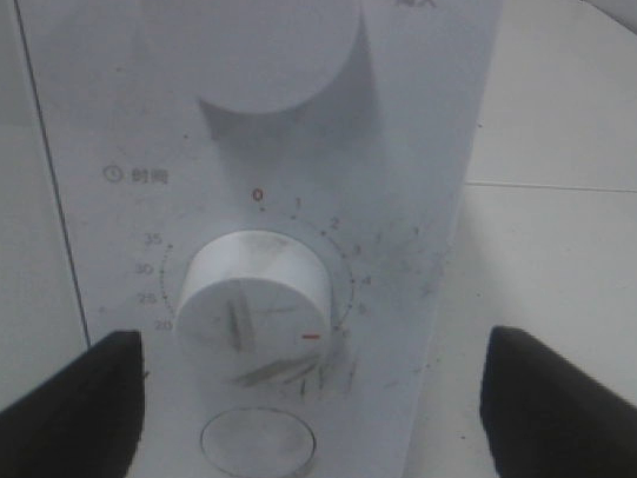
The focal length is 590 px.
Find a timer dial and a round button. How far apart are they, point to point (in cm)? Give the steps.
Timer dial: pixel (257, 299), depth ≈ 13.2 cm
Round button: pixel (259, 445), depth ≈ 18.6 cm
Gap in the image plane ≈ 5.4 cm
Depth gap = 18.6 − 13.2 = 5.4 cm
Total distance = √(gap in the image plane² + depth gap²) = √(5.4² + 5.4²) = 7.6 cm
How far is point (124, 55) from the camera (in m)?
0.118
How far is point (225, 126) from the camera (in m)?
0.126
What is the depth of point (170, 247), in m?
0.144
